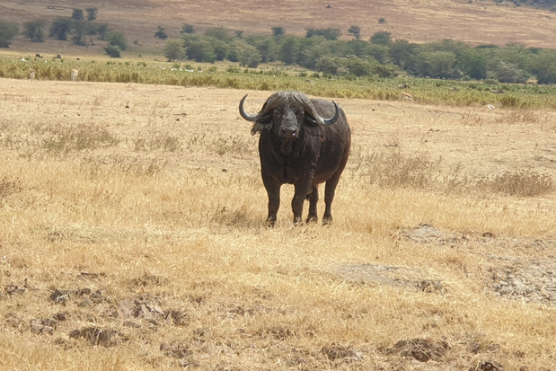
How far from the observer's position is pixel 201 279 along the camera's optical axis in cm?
1529

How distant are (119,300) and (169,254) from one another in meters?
3.04

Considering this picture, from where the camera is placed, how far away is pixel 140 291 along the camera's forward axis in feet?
47.6

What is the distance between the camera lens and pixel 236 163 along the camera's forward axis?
110 feet

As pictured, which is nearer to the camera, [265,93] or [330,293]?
[330,293]

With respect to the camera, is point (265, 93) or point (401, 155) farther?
point (265, 93)

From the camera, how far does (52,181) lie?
2394cm

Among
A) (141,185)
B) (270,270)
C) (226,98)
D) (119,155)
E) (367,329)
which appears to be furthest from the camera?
(226,98)

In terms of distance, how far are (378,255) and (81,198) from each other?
5.35 meters

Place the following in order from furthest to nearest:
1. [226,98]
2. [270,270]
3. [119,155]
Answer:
[226,98] → [119,155] → [270,270]

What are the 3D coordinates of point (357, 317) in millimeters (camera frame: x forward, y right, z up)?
(13888, 665, -1098)

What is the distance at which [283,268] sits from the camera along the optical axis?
16.7m

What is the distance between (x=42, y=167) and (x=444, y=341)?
1494 cm

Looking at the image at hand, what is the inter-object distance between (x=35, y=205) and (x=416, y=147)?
73.6 feet

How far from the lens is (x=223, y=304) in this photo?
14182 millimetres

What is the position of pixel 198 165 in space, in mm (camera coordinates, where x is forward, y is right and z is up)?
(32487, -1538, 385)

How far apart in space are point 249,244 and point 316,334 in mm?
5775

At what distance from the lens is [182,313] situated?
13.4 metres

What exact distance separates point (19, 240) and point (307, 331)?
206 inches

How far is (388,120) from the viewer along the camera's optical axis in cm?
5369

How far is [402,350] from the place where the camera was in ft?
40.3

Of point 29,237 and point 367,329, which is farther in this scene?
point 29,237

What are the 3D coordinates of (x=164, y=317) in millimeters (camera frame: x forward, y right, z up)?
(13225, -897, -1046)
